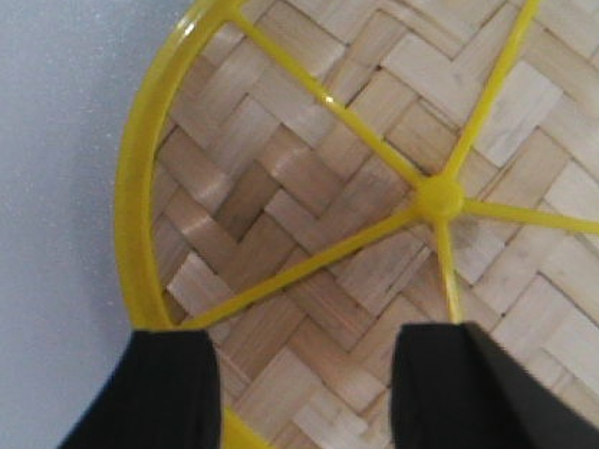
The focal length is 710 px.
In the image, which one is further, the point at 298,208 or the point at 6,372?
the point at 6,372

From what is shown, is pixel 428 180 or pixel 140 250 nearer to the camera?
pixel 428 180

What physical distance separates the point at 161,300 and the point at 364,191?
3.11 inches

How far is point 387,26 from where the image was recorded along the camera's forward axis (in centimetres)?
23.3

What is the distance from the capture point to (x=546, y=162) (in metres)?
0.223

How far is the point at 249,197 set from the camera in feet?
0.765

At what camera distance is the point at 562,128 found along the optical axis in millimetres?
225

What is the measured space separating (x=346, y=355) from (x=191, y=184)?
0.252 feet

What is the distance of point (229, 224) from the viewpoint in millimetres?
235

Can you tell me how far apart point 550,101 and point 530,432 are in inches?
6.48

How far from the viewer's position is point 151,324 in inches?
9.54

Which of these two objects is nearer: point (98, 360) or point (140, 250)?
point (140, 250)

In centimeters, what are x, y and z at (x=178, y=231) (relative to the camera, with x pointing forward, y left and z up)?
(24.1, 4.1, -0.2)

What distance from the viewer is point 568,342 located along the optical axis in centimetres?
22.3

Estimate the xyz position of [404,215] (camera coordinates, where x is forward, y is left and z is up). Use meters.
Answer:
(0.220, -0.033, 0.003)

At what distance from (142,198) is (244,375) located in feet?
0.227

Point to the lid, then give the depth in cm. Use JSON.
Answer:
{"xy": [443, 191], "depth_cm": 21.5}

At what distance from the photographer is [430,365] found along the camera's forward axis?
10.5 cm
